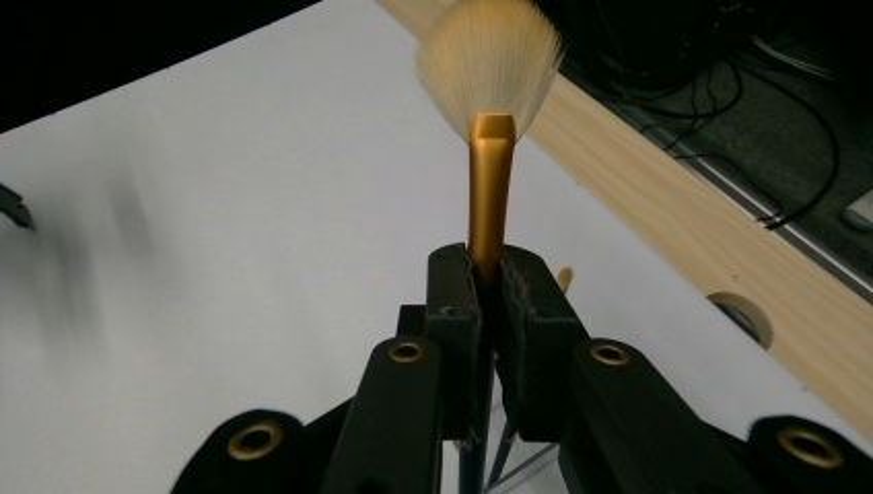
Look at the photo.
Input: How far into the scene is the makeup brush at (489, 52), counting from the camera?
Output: I'd say 87mm.
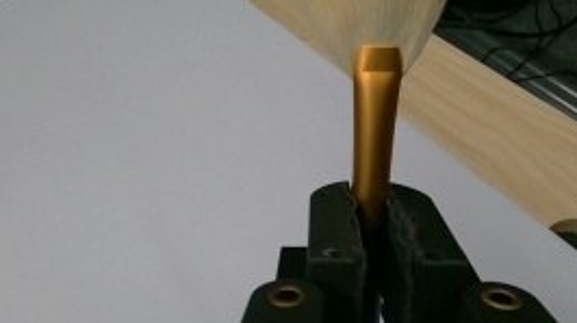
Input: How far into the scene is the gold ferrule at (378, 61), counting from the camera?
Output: I'd say 86mm.
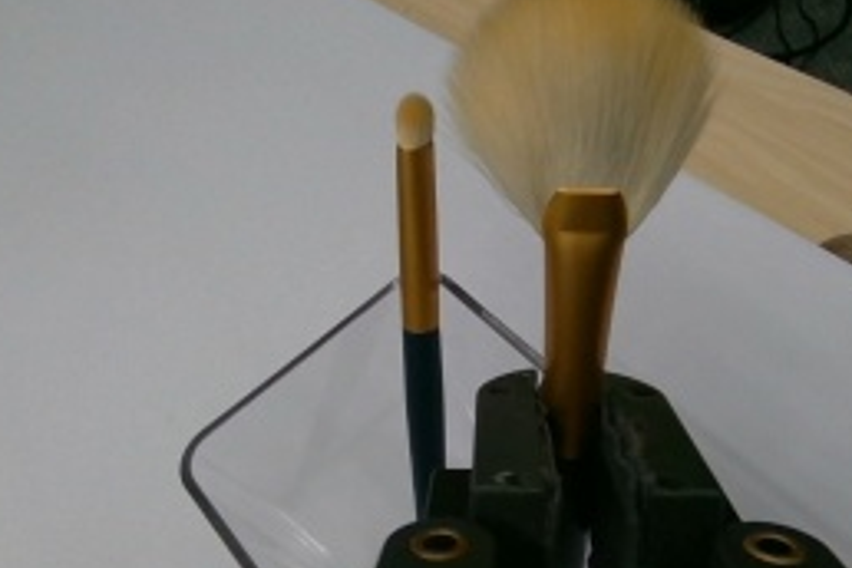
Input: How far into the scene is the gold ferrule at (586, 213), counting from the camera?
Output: I'd say 86mm.
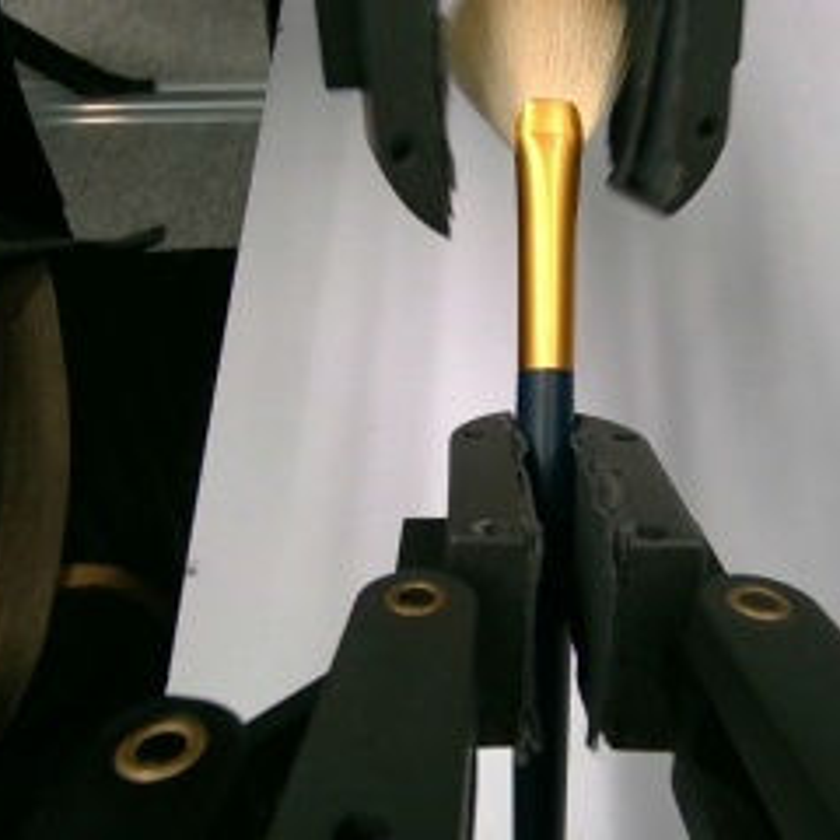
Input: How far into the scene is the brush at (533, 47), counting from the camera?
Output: I'd say 87mm.
